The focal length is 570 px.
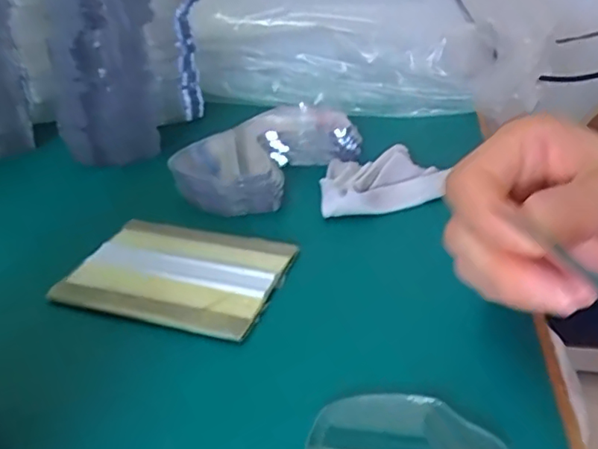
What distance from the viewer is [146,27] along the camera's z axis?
391 mm

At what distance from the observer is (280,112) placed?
16.77 inches

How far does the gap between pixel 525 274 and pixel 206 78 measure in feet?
1.202

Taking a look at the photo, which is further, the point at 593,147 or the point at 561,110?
the point at 561,110

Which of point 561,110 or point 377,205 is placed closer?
point 377,205

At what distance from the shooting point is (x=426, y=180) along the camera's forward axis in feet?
1.150

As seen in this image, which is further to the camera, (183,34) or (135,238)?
(183,34)

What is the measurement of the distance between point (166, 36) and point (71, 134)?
0.112 meters

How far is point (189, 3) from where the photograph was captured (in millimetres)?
453

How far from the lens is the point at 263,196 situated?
33.4 cm

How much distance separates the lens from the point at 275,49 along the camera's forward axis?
523 mm

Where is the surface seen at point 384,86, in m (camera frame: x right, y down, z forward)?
(0.072, -0.116, 0.477)

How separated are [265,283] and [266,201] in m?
0.077

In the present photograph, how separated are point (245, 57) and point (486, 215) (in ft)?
1.206

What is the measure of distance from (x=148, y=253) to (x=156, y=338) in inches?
2.17

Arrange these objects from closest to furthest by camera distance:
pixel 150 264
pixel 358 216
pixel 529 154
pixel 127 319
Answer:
pixel 529 154, pixel 127 319, pixel 150 264, pixel 358 216

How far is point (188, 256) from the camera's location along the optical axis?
0.963ft

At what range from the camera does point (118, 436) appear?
230mm

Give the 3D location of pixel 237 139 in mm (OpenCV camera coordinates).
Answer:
(-43, -59, 398)

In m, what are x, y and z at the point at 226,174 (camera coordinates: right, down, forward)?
(-0.052, -0.036, 0.407)

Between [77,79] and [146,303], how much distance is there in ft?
0.599

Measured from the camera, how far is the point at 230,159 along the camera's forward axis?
403 mm

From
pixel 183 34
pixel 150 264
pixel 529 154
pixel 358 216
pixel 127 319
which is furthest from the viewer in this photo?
pixel 183 34
